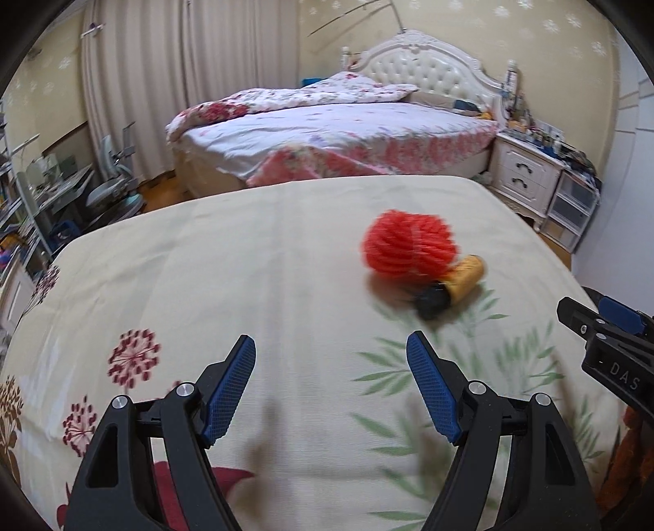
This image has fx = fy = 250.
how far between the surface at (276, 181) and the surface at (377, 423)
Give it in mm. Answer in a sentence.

distance from the surface at (276, 181) to the surface at (377, 423) is roughly 432 mm

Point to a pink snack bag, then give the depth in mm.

I can't answer that: there isn't a pink snack bag in the photo.

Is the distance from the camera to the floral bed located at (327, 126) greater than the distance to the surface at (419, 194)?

Yes.

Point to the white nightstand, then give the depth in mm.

(527, 171), 1193 mm

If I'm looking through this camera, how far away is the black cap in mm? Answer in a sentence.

The black cap appears at a camera distance of 156 mm.

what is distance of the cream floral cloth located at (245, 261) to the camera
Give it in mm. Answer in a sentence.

Relative to the camera, the cream floral cloth located at (245, 261) sits at a depth of 215 mm.

